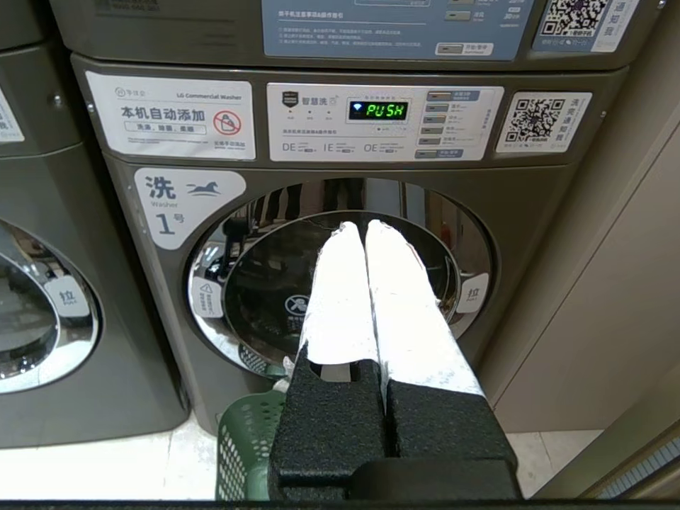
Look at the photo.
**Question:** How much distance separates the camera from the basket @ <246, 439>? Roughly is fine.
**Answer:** 1.01 m

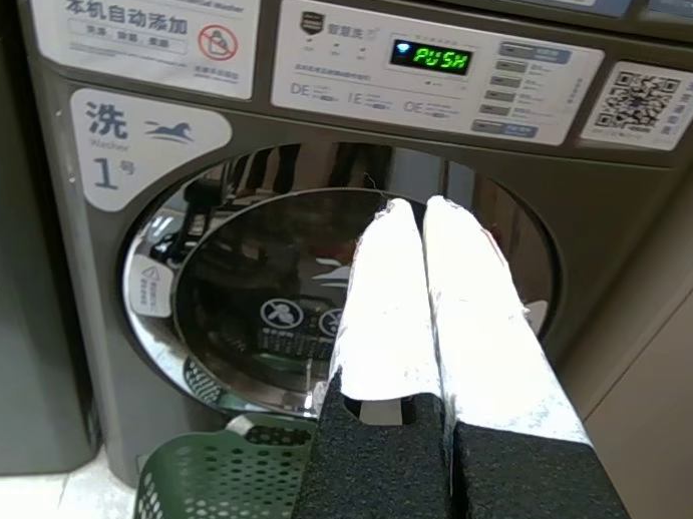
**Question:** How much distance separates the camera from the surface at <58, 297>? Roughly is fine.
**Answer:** 0.89 m

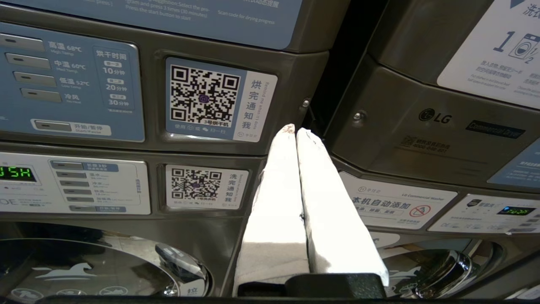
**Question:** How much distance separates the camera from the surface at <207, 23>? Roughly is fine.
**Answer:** 0.22 m

